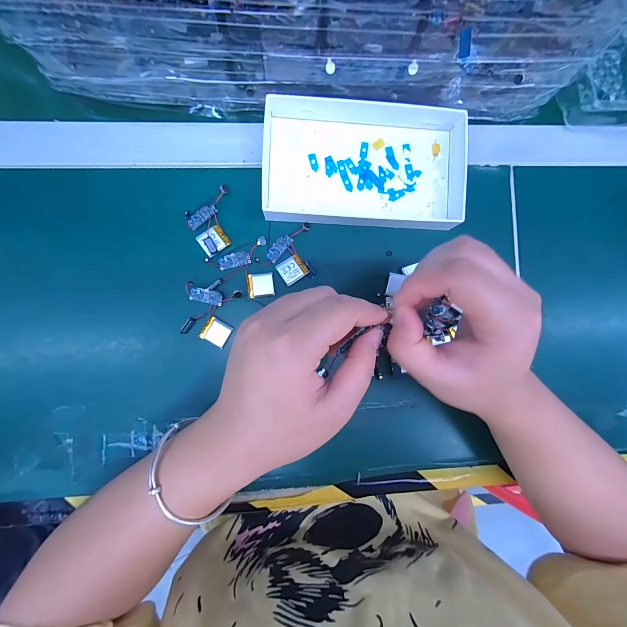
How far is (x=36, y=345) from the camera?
25.4 cm

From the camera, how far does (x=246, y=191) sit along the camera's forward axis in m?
0.270

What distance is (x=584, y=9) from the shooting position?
20.3cm

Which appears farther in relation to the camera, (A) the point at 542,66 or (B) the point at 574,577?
(A) the point at 542,66

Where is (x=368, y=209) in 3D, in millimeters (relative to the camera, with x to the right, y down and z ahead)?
(51, -96, 276)

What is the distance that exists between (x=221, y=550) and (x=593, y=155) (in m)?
0.512

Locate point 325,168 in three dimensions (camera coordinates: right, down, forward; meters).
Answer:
(0.011, -0.134, 0.275)

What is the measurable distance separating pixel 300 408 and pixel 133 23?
28.5 centimetres

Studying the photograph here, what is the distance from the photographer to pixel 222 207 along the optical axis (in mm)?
269

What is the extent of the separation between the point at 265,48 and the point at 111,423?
1.073 ft

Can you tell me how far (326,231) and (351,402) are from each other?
167mm

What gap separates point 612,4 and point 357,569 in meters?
0.437

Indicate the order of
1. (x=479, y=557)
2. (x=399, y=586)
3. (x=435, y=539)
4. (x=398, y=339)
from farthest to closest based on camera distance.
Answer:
(x=435, y=539), (x=479, y=557), (x=399, y=586), (x=398, y=339)

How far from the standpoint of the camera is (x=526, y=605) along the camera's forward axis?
200 mm

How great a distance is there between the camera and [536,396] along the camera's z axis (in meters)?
0.192

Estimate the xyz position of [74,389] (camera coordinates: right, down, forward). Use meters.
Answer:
(-0.202, 0.064, 0.252)

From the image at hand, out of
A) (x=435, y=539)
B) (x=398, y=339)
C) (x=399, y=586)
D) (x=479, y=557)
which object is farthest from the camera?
(x=435, y=539)

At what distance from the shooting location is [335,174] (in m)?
0.276

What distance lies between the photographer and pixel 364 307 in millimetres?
164

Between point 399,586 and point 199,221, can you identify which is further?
point 199,221

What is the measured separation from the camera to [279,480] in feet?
0.865

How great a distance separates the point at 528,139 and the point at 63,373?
0.482 m
